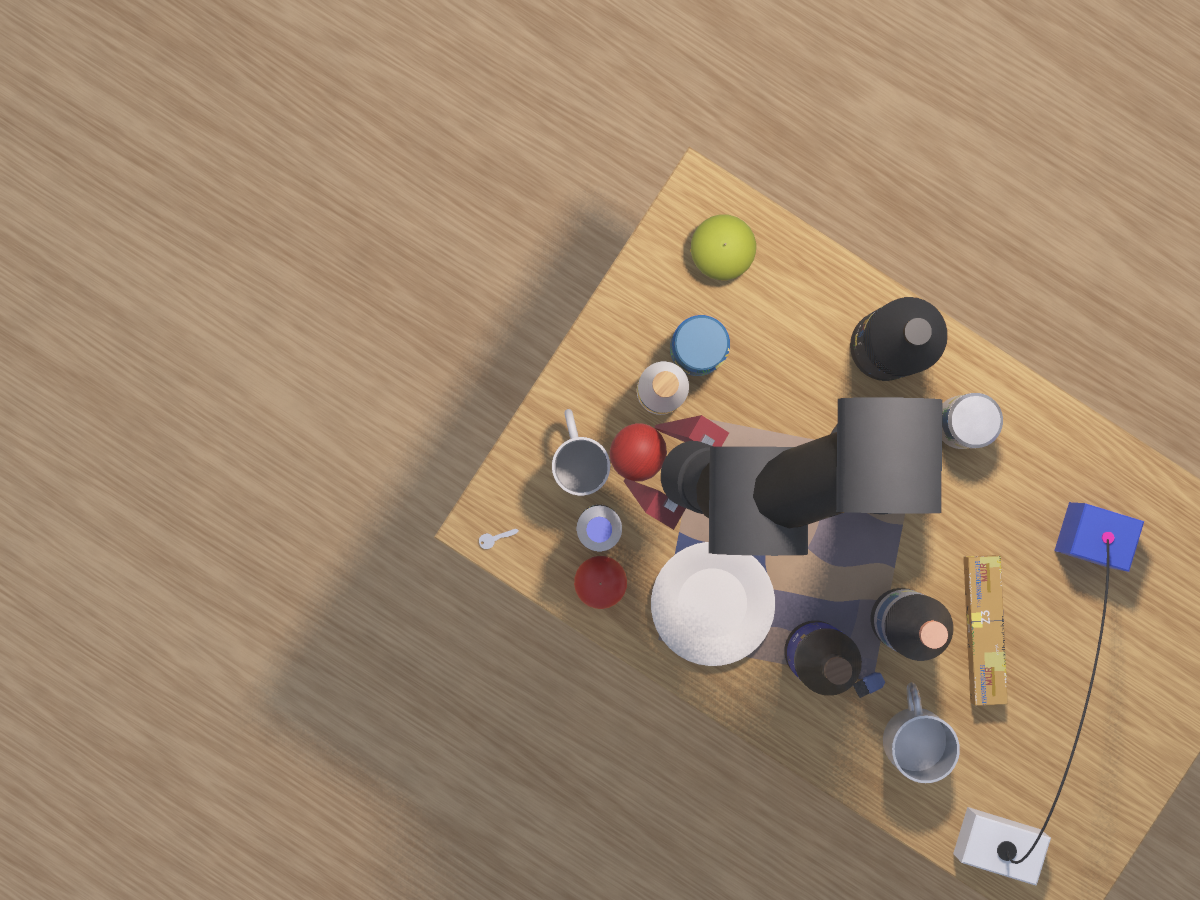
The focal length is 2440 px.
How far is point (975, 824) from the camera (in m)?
2.947
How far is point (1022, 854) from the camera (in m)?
2.947
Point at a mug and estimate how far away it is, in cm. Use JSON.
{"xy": [920, 742], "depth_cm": 301.8}
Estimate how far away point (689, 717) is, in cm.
365.4
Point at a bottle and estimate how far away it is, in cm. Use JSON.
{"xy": [599, 528], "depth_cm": 285.7}
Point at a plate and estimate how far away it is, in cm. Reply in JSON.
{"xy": [712, 605], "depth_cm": 301.9}
